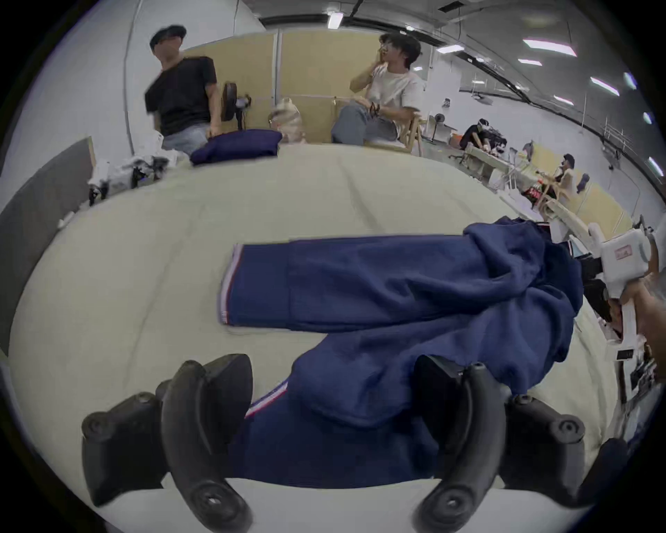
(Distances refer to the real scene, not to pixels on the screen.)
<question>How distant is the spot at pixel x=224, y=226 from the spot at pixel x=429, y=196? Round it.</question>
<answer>0.40 metres</answer>
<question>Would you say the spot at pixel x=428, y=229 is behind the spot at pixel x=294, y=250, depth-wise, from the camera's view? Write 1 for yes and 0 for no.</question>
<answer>1</answer>
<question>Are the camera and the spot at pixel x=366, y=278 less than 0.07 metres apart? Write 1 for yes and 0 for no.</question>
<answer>0</answer>
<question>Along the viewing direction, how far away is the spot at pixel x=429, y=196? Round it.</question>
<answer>0.38 metres</answer>
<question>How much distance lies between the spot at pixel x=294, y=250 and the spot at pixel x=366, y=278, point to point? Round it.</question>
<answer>0.08 metres</answer>
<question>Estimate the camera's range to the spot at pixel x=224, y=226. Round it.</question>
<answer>0.25 metres</answer>
